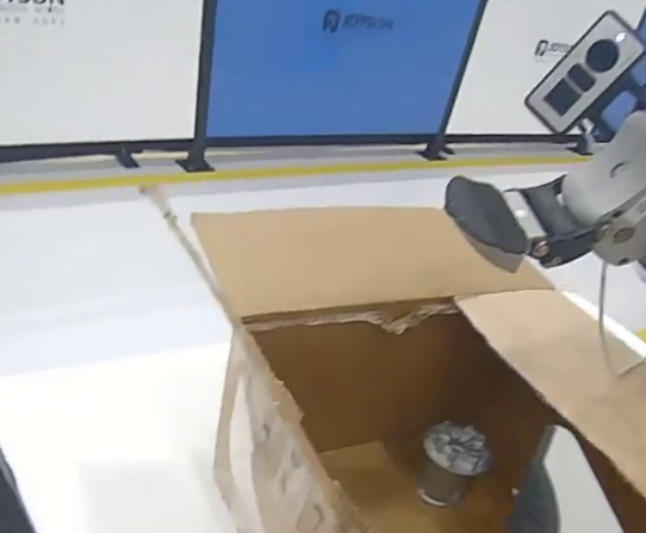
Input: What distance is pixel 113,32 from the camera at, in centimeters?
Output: About 228.6 centimeters
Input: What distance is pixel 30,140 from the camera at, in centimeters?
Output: About 227.5 centimeters
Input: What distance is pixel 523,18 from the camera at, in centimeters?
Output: About 346.5 centimeters
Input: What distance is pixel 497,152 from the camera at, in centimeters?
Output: About 392.1 centimeters
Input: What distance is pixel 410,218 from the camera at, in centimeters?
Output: About 55.0 centimeters
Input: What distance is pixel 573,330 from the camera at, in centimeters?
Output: About 47.1 centimeters
